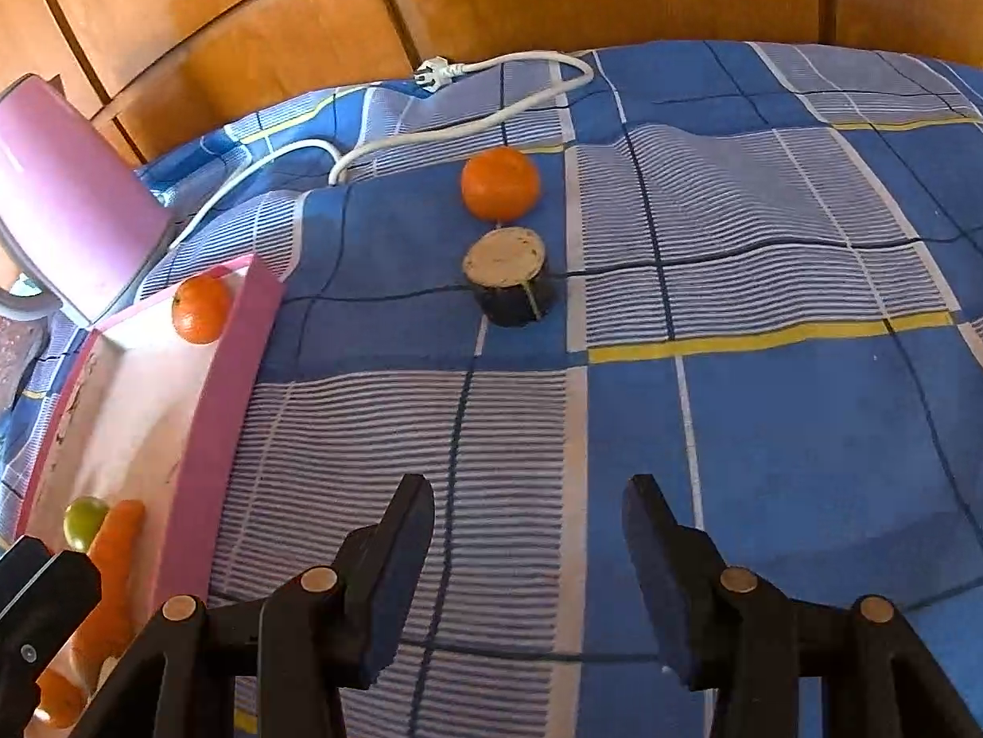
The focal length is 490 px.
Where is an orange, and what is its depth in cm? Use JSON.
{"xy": [499, 185], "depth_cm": 22.7}
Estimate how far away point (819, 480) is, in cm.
12.8
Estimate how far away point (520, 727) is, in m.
0.106
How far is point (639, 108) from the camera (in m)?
0.272
